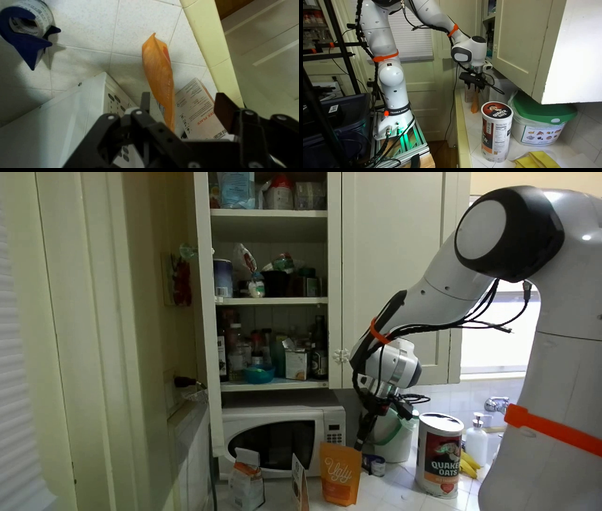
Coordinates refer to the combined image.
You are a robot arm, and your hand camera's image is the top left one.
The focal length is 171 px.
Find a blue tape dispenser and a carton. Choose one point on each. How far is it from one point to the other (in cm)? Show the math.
Blue tape dispenser: at (28, 40), depth ≈ 23.7 cm
Carton: at (198, 112), depth ≈ 35.3 cm
Offset in the image plane ≈ 29.3 cm
Depth offset = 35.3 − 23.7 = 11.6 cm
Total distance = √(offset in the image plane² + depth offset²) = √(29.3² + 11.6²) = 31.5 cm
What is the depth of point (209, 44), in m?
0.350
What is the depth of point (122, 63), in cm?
34.6
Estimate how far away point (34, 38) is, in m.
0.237
